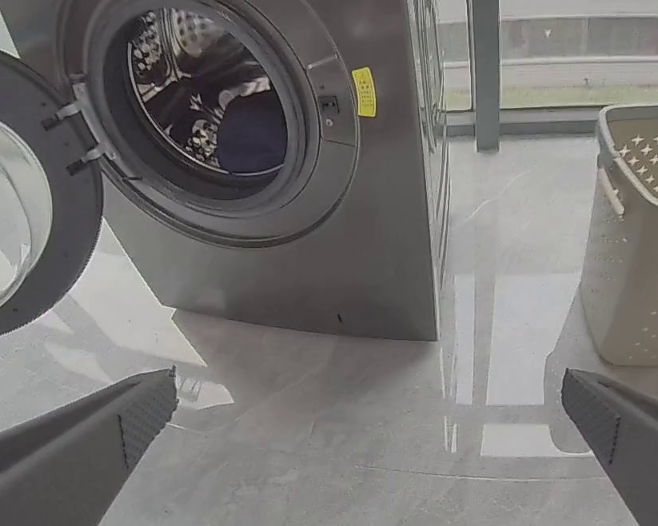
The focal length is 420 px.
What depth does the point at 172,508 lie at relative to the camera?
24.21 inches

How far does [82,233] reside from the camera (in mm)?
605

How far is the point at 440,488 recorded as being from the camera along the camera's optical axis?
56.5cm

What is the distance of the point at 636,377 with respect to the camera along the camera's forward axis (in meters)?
0.577

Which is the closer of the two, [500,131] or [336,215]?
[336,215]

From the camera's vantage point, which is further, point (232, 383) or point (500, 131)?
point (500, 131)

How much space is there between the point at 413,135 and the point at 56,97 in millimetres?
491

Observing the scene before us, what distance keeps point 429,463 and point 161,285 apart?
1.954 ft

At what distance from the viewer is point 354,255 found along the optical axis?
0.595 meters

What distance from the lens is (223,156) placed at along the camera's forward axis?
0.661 m

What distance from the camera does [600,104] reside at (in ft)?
3.368

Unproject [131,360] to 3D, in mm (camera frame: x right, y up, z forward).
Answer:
(-405, -214, 835)

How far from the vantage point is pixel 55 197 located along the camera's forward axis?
55.1 centimetres

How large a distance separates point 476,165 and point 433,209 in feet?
1.924

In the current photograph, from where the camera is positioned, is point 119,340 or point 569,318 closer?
point 569,318

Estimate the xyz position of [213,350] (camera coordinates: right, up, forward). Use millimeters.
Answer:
(-224, -176, 821)

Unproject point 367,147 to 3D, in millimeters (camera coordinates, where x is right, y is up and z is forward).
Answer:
(42, 128, 451)

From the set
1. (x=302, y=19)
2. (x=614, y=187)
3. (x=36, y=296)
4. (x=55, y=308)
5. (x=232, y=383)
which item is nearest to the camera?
(x=302, y=19)

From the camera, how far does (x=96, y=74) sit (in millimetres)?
485

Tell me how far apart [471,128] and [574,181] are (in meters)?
0.340

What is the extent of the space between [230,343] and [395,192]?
0.498 meters

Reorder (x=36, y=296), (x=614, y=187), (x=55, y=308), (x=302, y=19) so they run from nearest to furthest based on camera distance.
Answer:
(x=302, y=19), (x=614, y=187), (x=36, y=296), (x=55, y=308)

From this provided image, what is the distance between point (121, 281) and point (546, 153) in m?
1.165
